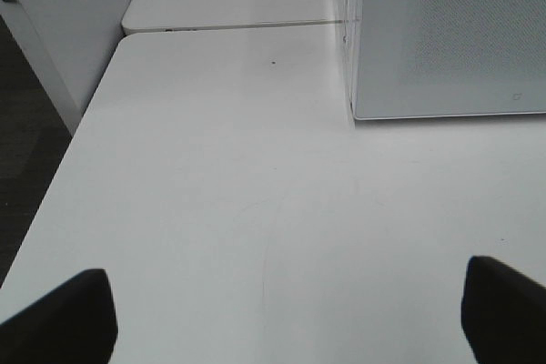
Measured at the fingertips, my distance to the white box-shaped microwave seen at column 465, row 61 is 16.6 in.
